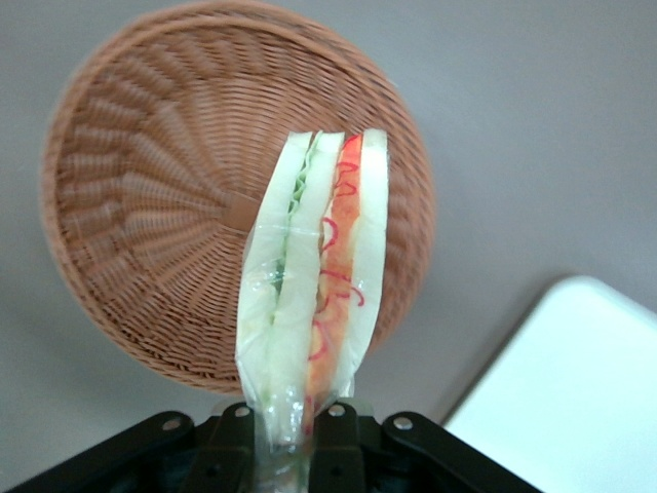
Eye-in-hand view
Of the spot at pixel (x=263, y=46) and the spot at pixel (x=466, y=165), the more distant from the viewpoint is the spot at pixel (x=466, y=165).
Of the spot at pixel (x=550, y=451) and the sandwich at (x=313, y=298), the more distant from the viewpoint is the spot at pixel (x=550, y=451).
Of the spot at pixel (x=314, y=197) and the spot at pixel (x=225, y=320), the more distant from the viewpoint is the spot at pixel (x=225, y=320).
